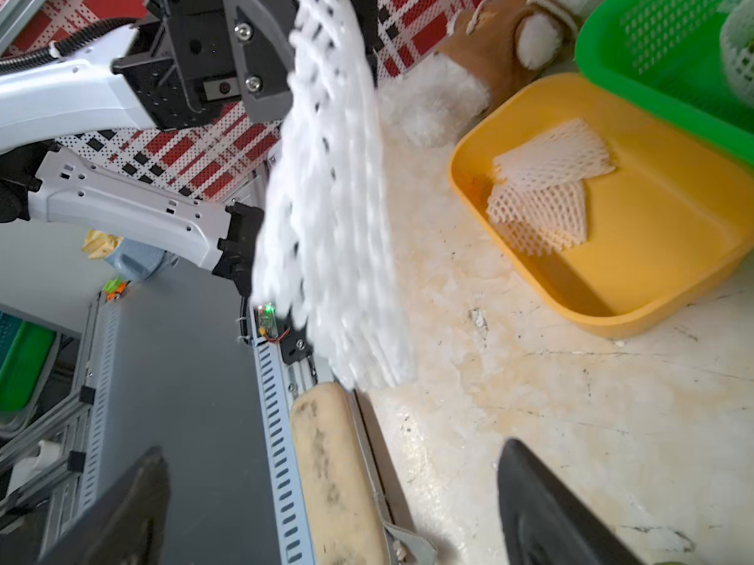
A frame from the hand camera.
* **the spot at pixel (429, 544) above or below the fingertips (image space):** below
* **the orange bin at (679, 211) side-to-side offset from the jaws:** 30.8 centimeters to the right
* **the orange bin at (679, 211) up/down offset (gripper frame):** 5.9 centimeters down
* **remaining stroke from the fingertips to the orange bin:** 27.7 centimeters
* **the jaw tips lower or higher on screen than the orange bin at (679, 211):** lower
